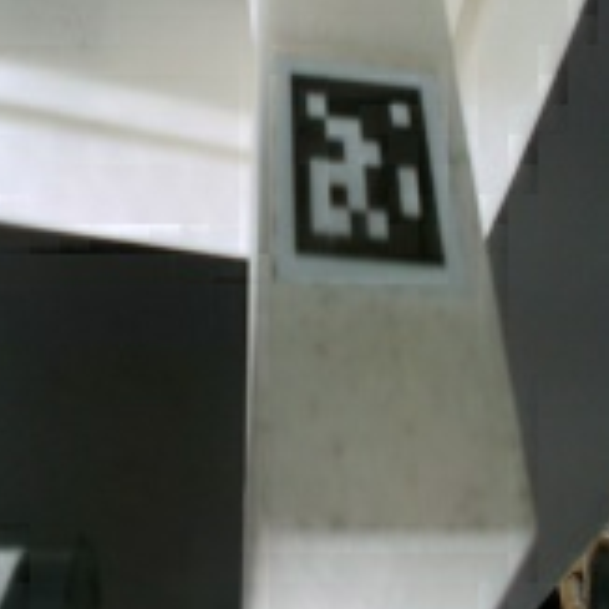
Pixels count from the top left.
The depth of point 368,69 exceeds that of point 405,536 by 26 mm.
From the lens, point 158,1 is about 136 mm away.
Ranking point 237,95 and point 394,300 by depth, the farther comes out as point 237,95.
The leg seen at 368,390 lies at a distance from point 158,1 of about 90 mm.
